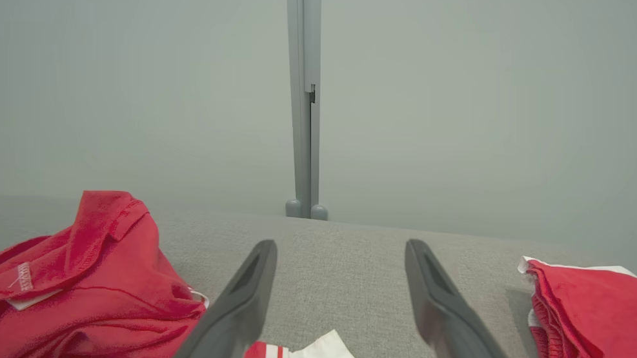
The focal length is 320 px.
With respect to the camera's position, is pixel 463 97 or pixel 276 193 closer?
pixel 463 97

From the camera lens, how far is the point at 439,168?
0.66 meters

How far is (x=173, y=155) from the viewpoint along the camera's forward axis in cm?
79.6

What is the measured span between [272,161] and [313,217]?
0.16m

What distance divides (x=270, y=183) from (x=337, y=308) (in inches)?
20.81

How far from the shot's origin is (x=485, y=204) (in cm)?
66.5

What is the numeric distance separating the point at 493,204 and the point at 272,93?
1.718 ft

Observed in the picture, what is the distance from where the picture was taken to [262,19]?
2.119ft

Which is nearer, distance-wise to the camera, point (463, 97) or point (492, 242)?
point (492, 242)

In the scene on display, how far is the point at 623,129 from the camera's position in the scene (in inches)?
21.93

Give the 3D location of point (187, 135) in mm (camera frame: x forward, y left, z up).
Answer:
(769, 307, 99)

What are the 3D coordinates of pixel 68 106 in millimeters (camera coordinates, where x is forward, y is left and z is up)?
(801, 602, 172)

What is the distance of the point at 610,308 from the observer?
225mm

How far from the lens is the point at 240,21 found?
0.66m

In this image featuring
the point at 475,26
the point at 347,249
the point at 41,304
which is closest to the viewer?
the point at 41,304

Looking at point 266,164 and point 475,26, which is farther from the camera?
point 266,164

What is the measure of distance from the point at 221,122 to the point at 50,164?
53.2 centimetres

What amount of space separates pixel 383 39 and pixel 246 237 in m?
0.43

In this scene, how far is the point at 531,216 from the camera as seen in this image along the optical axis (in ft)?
2.14

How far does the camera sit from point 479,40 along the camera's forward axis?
0.56 metres

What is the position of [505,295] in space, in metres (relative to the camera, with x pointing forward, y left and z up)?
(0.297, -0.185, -0.116)

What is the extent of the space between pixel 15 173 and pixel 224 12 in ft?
2.59

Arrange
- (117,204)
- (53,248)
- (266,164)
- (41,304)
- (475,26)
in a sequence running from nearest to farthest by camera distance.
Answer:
(41,304)
(53,248)
(117,204)
(475,26)
(266,164)
